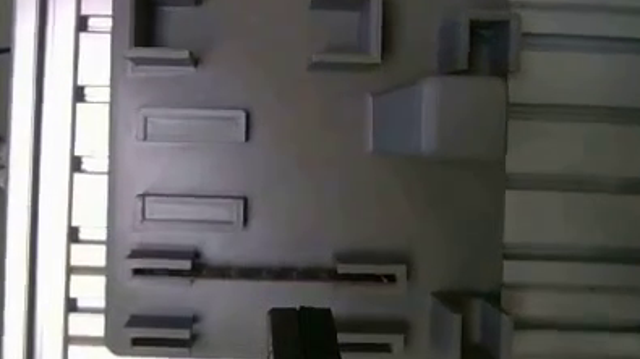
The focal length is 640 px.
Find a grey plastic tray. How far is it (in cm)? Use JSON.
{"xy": [308, 138], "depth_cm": 34.8}
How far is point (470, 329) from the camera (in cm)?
33.7
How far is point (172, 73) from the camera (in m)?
0.348
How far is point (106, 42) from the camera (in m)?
0.358
